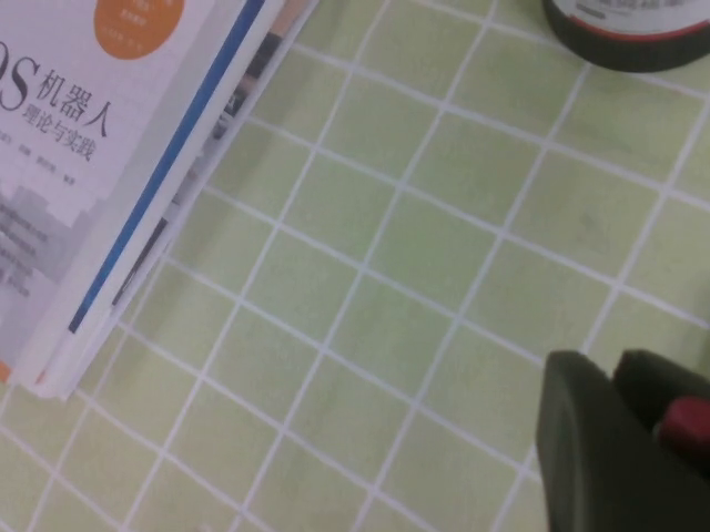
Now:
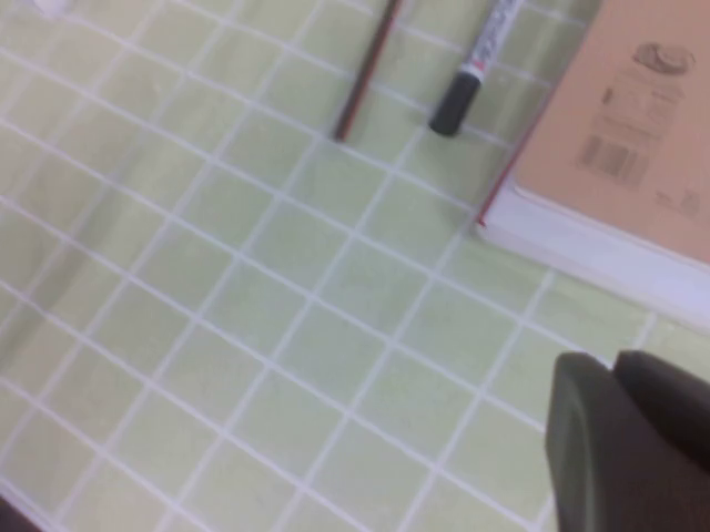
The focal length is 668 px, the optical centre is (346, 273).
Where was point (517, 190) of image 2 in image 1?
out of view
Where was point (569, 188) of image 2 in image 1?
out of view
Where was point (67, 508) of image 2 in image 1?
out of view
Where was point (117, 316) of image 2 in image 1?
out of view
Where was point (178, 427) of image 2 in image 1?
out of view
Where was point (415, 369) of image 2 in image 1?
out of view
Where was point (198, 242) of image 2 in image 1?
out of view
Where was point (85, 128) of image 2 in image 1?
out of view
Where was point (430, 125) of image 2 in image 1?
out of view
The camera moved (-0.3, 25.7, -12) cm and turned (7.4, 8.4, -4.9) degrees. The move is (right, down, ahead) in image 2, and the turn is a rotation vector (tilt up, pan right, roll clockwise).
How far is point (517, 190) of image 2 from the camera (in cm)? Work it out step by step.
Match in image 1: out of view, so can't triangulate
Estimated depth ≈ 30.6 cm
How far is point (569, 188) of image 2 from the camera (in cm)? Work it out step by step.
Match in image 1: out of view, so can't triangulate
Estimated depth ≈ 29.8 cm
